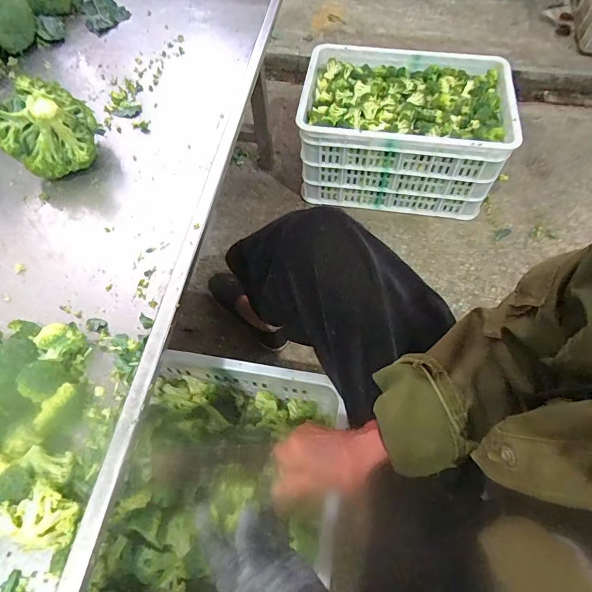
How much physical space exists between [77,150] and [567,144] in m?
1.322

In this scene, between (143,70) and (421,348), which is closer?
(421,348)

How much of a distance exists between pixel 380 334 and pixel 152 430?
1.362 feet

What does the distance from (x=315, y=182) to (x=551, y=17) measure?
1253mm

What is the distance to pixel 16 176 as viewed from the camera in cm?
69.3

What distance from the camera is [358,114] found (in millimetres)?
961

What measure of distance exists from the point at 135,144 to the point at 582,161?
122.8 cm

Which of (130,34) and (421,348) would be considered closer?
(421,348)

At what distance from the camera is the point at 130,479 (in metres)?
0.621

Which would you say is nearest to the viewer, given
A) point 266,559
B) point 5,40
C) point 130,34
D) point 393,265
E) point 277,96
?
point 266,559

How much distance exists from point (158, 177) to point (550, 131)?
1.205 m

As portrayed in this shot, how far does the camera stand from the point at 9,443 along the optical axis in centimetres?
45.8

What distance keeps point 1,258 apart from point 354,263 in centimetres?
52.7

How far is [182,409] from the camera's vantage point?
677 millimetres

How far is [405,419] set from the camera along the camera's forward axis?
416 mm

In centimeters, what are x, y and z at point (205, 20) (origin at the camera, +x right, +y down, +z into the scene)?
(-20.7, -63.6, 88.6)

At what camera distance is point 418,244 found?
1062 mm

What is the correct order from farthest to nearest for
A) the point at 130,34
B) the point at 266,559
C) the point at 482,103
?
the point at 482,103 > the point at 130,34 > the point at 266,559

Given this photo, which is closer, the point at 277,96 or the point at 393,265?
the point at 393,265

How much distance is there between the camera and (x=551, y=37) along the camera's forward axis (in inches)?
54.47

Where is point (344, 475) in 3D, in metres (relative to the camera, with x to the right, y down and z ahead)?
(0.052, 0.187, 0.425)

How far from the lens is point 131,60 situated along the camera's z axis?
816 millimetres

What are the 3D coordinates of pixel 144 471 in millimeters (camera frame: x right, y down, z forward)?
(-231, 268, 632)
